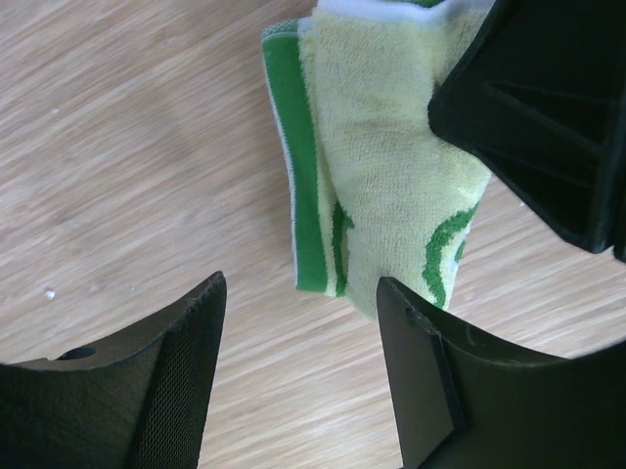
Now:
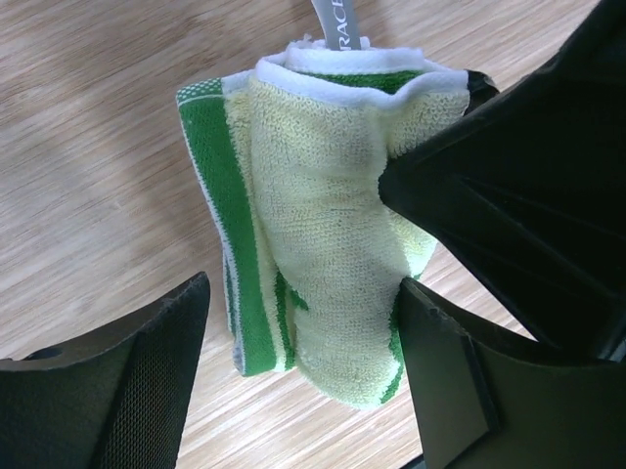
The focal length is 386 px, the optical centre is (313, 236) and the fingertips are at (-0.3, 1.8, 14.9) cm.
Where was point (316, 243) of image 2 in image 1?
[361, 159]
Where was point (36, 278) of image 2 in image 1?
[159, 188]
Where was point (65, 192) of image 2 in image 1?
[184, 120]
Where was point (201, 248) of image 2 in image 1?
[283, 177]
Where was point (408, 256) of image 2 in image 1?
[453, 183]
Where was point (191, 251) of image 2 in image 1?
[276, 179]
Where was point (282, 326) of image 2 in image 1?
[335, 250]
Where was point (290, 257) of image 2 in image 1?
[341, 175]
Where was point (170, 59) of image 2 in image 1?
[269, 12]
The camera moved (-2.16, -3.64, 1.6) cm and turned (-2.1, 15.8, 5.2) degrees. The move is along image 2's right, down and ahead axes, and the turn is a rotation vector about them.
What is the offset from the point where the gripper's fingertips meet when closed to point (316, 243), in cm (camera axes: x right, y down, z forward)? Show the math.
In image 1: (361, 159)
Lens distortion: small
With the camera's turn undone = (361, 159) rotated by (2.1, -15.8, -5.2) degrees = (246, 144)
Disparity in y = 144 - 243 = -99 px
Pixels from centre = 144 - 236 = -92 px
Depth = (focal length * move down - pixels from centre * move ahead) / disparity = (386 * (-3.64) - (-92) * 1.6) / (-99) = (-1405.04 - (-147.2)) / (-99) = -1257.84 / (-99) = 12.7 cm
Right of the camera = (x - centre x) * depth / focal length = (316 - 313) * 12.7 / 386 = 0.1 cm
Down from the camera = (y - centre y) * depth / focal length = (243 - 236) * 12.7 / 386 = 0.2 cm
From the fingertips = (right, down, depth) - fingertips = (0.1, 0.2, 12.7) - (-0.3, 1.8, 14.9) = (0.4, -1.6, -2.2) cm
Between the fingers? no
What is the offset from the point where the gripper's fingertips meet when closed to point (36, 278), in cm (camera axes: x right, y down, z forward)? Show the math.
In image 1: (159, 188)
Lens distortion: small
With the camera's turn undone = (159, 188) rotated by (2.1, -15.8, -5.2) degrees = (10, 186)
Disparity in y = 186 - 278 = -92 px
Pixels from centre = 186 - 236 = -50 px
Depth = (focal length * move down - pixels from centre * move ahead) / disparity = (386 * (-3.64) - (-50) * 1.6) / (-92) = (-1405.04 - (-80)) / (-92) = -1325.04 / (-92) = 14.4 cm
Right of the camera ~ -10.5 cm
Down from the camera ~ 1.6 cm
From the fingertips = (right, down, depth) - fingertips = (-10.5, 1.6, 14.4) - (-0.3, 1.8, 14.9) = (-10.2, -0.2, -0.5) cm
Between the fingers? no
